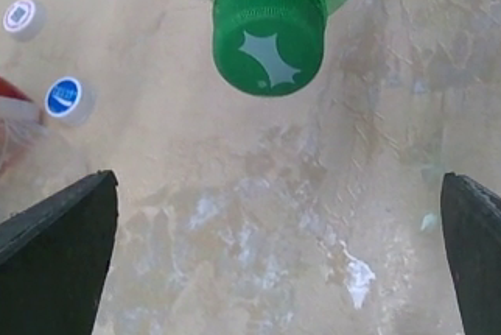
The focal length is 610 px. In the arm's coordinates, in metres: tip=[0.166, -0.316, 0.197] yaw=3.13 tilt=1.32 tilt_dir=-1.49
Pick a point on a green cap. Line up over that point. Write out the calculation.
Green cap: at (271, 14)
Where the gripper would land: (414, 294)
Offset right in the picture ≈ 0.004 m
Offset up in the picture ≈ 0.041 m
Picture right, in the arm's axes = (cos(yaw), sin(yaw)) = (cos(3.13), sin(3.13)) = (-1.000, 0.012)
Picture up, in the arm's axes = (-sin(yaw), cos(yaw)) = (-0.012, -1.000)
Move = offset right × picture right + offset up × picture up = 0.004 × (-1.000, 0.012) + 0.041 × (-0.012, -1.000) = (-0.004, -0.041) m
Goal = tip + move = (0.166, -0.316) + (-0.004, -0.041) = (0.162, -0.357) m
Length of the move = √((-0.004)² + (-0.041)²) = 0.041 m
Lined up to begin with (within 0.02 m)? 0.041 ≥ 0.02, so no
